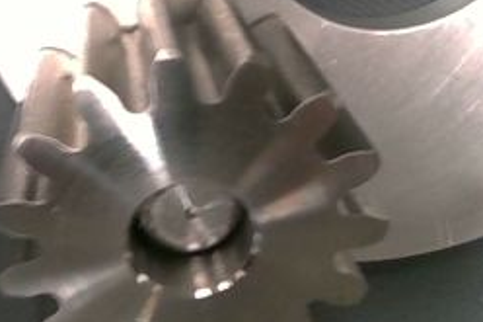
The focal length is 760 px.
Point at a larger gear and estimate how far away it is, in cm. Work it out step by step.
Pixel: (184, 180)
Edges: (28, 297), (328, 86)
Span in pixels = sqrt((328 - 28)^2 + (297 - 86)^2) = 367 px
True span: about 4.6 cm
Depth = focal length * true span / span in pixels = 760 * 4.6 / 367 = 9.5 cm
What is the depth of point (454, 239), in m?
0.139
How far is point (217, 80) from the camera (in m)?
0.092
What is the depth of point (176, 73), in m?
0.087
